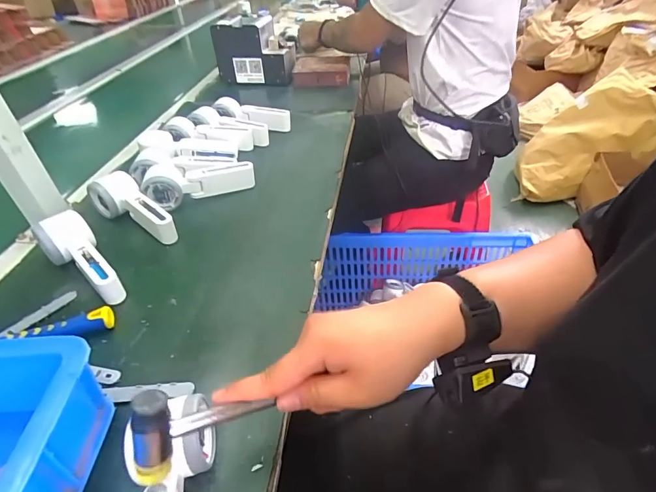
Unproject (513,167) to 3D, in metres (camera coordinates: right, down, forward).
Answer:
(0.929, -0.394, 1.980)

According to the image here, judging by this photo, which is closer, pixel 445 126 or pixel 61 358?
pixel 61 358

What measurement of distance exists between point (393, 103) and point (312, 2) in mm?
590

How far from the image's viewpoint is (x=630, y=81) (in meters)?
1.724

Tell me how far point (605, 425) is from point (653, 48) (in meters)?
2.475

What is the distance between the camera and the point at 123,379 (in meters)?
0.405

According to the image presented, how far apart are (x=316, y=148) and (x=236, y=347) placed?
1.663ft

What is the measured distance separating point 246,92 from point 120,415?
89.0 cm

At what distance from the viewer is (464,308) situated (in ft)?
1.046

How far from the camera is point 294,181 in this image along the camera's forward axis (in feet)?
2.488

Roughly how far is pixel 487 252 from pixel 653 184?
816 mm

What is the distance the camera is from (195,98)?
1.001 m

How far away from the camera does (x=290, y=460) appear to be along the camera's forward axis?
1.552ft

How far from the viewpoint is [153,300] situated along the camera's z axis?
48.8cm

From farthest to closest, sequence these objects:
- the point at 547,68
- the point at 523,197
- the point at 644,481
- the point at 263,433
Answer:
the point at 547,68, the point at 523,197, the point at 263,433, the point at 644,481

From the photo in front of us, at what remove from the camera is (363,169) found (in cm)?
102.0

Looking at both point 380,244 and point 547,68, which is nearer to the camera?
point 380,244

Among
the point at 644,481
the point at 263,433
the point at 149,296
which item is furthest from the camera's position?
the point at 149,296

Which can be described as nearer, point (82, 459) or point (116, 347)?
point (82, 459)

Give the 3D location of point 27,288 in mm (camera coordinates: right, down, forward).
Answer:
(-369, 52, 510)

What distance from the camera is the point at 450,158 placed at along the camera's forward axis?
3.289 ft

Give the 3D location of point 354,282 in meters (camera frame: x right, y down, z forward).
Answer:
(0.080, 0.111, 1.207)

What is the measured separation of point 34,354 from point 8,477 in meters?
0.093
